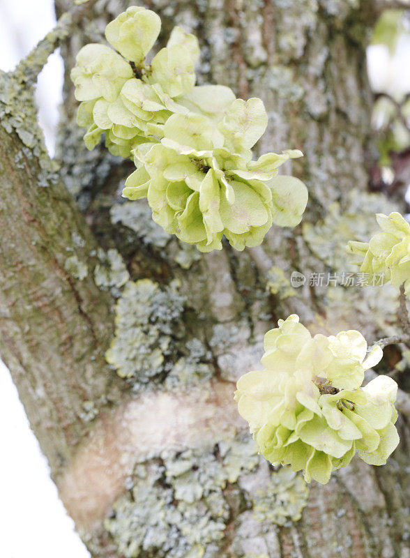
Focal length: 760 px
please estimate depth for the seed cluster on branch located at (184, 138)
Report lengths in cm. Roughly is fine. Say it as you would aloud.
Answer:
Twenty-three centimetres
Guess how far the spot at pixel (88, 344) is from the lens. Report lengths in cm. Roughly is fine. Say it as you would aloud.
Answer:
Thirty centimetres
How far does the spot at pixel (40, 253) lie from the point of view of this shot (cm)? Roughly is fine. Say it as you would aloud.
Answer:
Twenty-nine centimetres
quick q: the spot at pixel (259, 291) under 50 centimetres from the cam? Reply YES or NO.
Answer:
YES
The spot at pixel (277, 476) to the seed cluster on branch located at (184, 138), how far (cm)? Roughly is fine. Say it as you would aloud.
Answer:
Fifteen centimetres
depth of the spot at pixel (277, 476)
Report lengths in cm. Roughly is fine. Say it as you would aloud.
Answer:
Thirty-one centimetres
